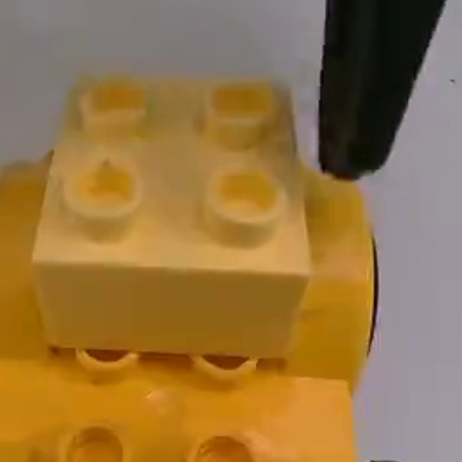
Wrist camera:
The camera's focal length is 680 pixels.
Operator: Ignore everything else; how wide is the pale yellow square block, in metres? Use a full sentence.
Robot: The width of the pale yellow square block is 0.032 meters.
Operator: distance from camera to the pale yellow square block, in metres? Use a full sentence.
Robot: The depth at the pale yellow square block is 0.082 meters.
